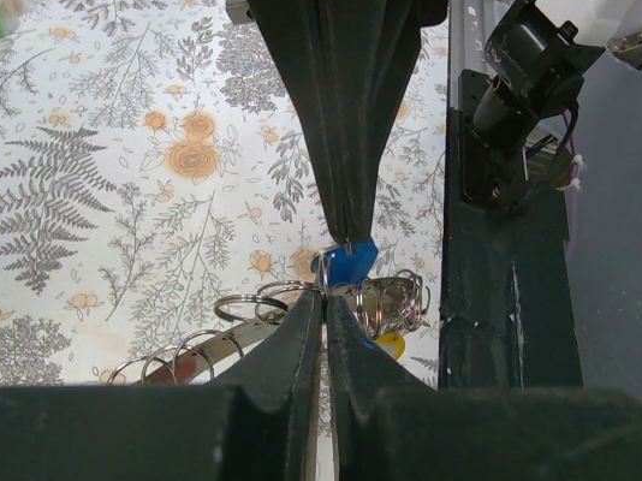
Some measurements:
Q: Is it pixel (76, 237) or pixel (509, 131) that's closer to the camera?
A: Pixel (76, 237)
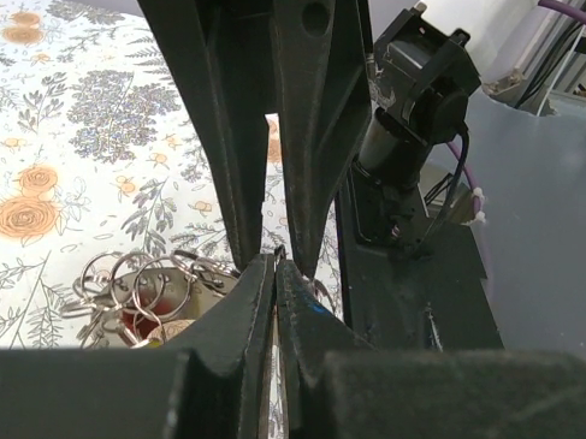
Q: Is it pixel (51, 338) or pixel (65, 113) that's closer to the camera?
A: Pixel (51, 338)
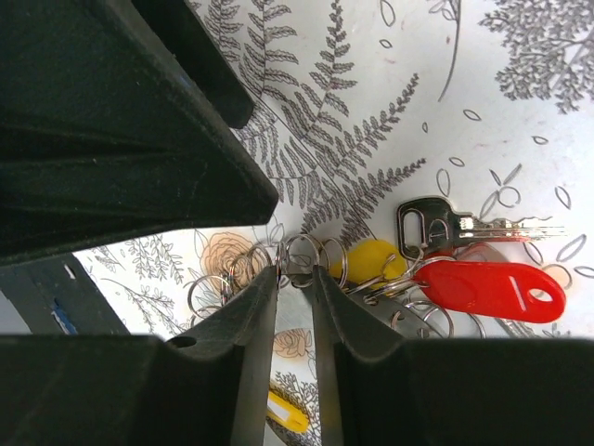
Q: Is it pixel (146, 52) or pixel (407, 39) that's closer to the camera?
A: Pixel (146, 52)
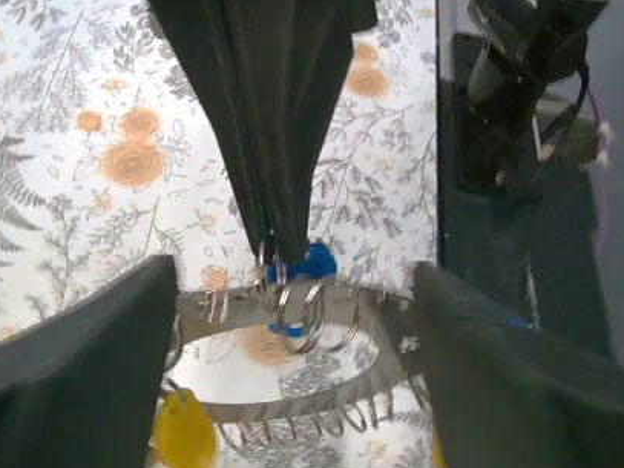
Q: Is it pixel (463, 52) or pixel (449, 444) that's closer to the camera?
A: Pixel (449, 444)
